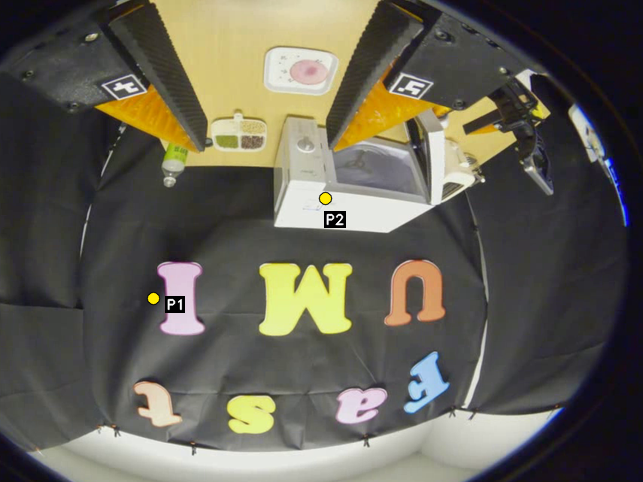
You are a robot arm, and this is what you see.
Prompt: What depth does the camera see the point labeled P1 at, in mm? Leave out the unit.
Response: 713

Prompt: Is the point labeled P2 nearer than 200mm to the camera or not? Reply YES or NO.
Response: NO

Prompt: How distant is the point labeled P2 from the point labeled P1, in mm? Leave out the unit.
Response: 737

